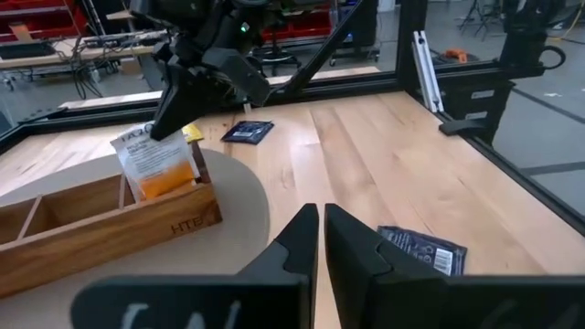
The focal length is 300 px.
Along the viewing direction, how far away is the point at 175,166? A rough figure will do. It's roughly 30cm from the lens.
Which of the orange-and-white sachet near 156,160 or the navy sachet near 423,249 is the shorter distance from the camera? Should be the navy sachet.
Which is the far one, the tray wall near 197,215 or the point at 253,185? It would be the point at 253,185.
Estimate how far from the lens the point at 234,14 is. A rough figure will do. 27cm from the camera.
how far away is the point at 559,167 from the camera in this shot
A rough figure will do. It's 164cm away.
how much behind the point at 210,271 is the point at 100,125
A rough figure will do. 30cm.
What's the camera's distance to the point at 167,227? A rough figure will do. I'd estimate 28cm.
